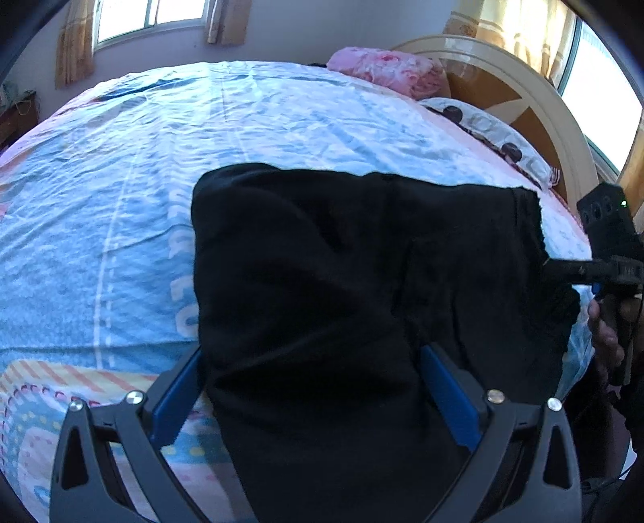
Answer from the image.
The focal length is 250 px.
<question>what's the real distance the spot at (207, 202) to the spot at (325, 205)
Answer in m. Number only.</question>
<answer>0.056</answer>
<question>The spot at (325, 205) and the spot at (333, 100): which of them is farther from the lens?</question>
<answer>spot at (333, 100)</answer>
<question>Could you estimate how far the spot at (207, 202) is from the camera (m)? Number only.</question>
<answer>0.104</answer>
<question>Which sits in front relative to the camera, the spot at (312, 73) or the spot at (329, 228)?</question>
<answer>spot at (329, 228)</answer>
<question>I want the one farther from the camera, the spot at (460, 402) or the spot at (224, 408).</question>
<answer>spot at (224, 408)</answer>
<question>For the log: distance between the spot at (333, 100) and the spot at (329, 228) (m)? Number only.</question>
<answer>0.490</answer>
